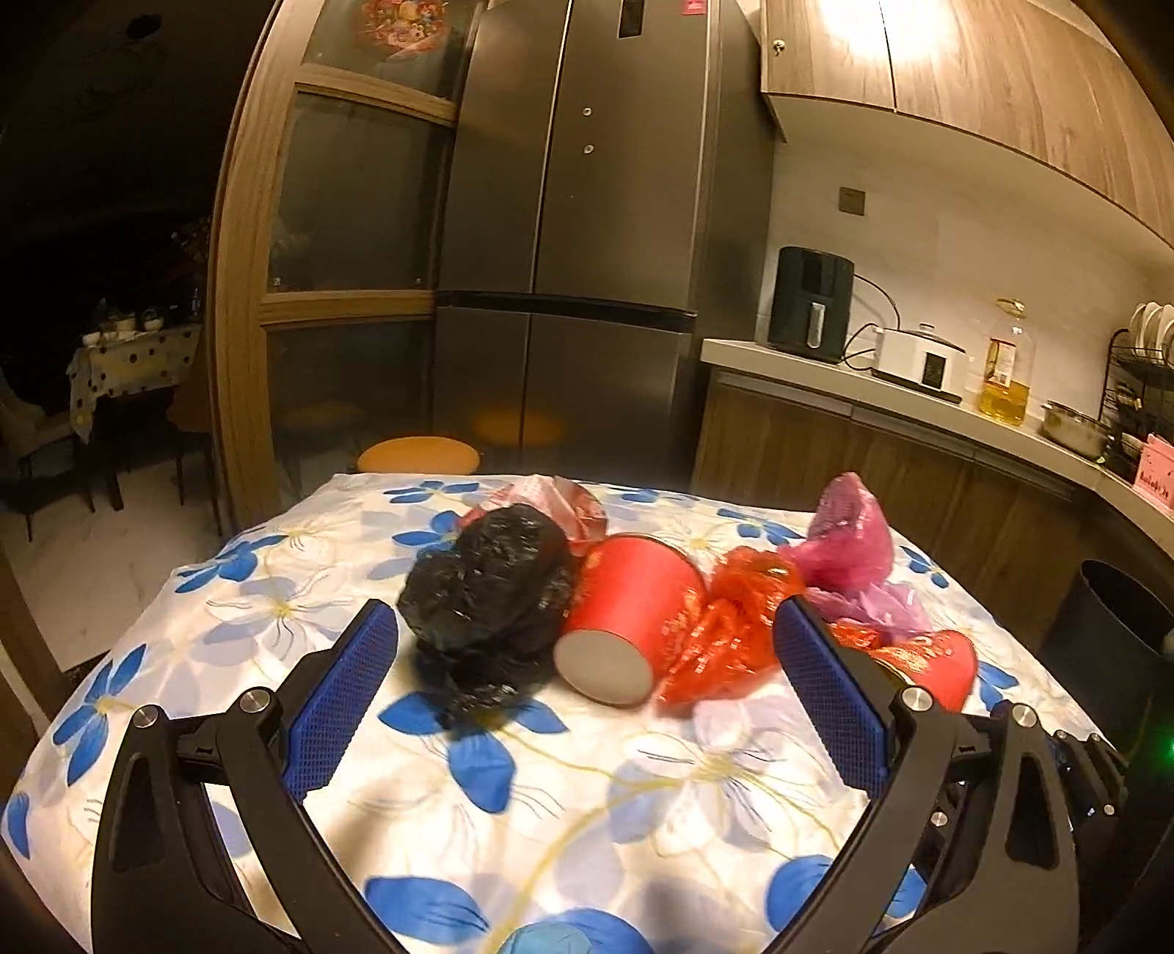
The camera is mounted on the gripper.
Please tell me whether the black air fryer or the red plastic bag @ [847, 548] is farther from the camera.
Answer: black air fryer
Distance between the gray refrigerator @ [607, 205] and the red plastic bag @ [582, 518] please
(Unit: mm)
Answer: 761
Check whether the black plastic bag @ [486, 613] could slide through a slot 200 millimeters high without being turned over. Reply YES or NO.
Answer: YES
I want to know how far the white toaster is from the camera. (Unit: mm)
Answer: 846
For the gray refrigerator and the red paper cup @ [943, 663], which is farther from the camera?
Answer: gray refrigerator
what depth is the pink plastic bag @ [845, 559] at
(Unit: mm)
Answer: 277
